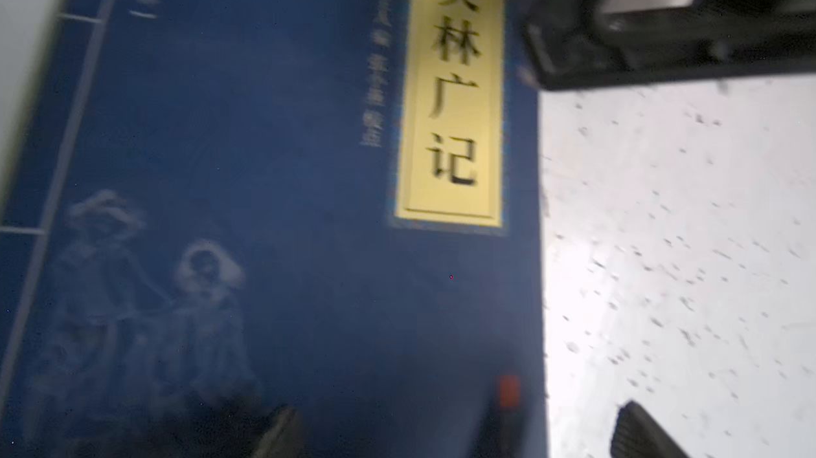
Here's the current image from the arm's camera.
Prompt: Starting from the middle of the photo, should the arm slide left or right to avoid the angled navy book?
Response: Right.

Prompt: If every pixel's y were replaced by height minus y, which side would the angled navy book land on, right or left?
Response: Left.

